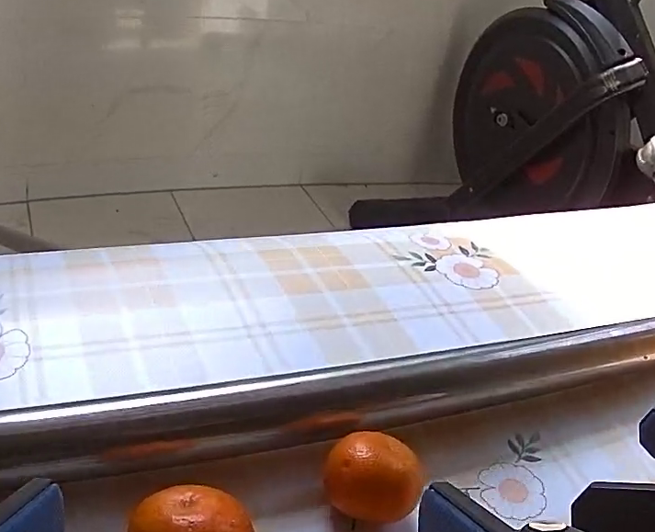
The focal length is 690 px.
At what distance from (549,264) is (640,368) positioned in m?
0.116

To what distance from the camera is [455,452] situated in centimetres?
27.3

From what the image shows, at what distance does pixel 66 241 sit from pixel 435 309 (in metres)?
1.017

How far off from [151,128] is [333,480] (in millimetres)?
1196

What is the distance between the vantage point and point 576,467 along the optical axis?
0.912 ft

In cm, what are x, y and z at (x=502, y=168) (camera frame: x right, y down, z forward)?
(34.3, -19.2, 130.4)

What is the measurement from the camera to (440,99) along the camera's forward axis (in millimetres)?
1547

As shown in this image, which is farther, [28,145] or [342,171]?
[342,171]

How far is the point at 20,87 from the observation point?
114.2 centimetres

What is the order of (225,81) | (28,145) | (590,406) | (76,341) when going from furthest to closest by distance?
(225,81) > (28,145) > (590,406) > (76,341)

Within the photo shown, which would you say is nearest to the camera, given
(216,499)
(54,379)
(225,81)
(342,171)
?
(216,499)

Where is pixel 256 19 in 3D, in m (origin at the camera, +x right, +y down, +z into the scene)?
(-0.128, -0.485, 1.286)

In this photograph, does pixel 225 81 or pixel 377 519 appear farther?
pixel 225 81

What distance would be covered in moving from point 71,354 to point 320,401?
11.1cm

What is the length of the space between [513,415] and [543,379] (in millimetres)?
21

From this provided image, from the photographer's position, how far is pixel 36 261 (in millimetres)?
335

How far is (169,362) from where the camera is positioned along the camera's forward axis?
0.285m

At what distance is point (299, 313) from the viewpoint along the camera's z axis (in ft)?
1.098

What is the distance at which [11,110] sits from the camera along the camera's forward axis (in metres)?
1.158

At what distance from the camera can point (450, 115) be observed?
1579 millimetres

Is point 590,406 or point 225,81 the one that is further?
point 225,81

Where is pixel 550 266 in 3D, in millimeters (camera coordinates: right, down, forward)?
(146, -1, 432)

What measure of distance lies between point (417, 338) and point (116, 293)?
148 mm
